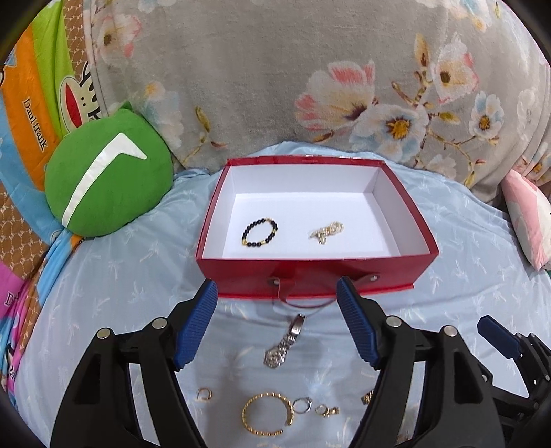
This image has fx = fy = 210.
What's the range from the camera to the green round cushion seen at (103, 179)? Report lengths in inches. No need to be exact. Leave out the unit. 14
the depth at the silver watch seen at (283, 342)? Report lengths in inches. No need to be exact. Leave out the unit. 9
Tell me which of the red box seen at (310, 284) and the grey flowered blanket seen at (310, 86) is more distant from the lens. grey flowered blanket
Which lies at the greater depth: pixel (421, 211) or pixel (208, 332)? pixel (421, 211)
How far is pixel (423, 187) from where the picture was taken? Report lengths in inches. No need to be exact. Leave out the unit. 18
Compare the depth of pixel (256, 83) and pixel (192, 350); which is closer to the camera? pixel (192, 350)
